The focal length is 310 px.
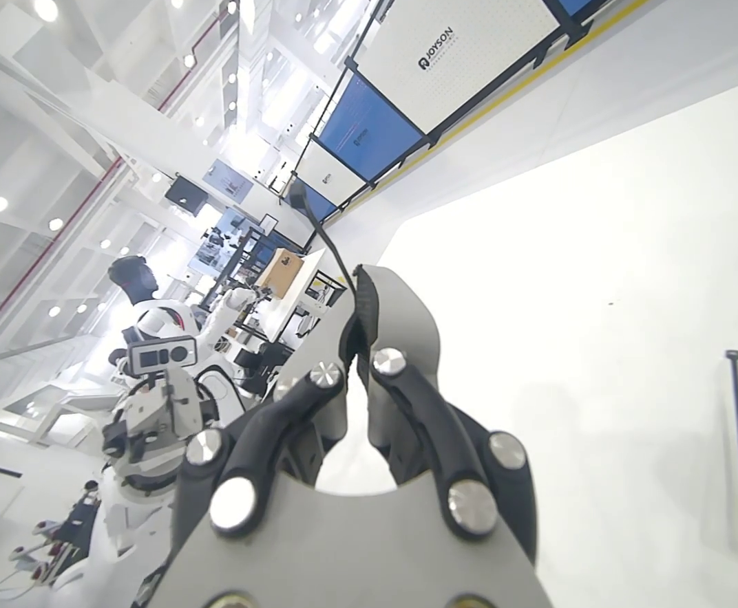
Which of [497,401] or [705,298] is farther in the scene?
[497,401]

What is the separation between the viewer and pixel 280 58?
497.9cm

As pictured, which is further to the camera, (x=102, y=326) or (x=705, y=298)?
(x=102, y=326)

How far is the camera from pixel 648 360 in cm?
21.6

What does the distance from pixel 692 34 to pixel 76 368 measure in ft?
24.340

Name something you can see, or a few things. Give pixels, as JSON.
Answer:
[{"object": "black zip tie", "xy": [323, 234]}]

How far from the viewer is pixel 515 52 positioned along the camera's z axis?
205.3cm

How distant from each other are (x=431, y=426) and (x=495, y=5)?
9.216ft

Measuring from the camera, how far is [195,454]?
0.232 ft

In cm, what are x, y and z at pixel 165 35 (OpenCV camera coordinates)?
(-270.7, -360.5, 399.0)

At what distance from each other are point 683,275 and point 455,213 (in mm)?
397

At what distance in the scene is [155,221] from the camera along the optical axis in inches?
202.73

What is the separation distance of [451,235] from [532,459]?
1.268 ft

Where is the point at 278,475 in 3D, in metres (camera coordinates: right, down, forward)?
(-0.019, 0.036, 0.067)

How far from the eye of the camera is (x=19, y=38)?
257.5 cm

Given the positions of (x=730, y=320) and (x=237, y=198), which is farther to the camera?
(x=237, y=198)

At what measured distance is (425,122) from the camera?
9.623 ft

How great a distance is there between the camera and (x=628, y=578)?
181 mm
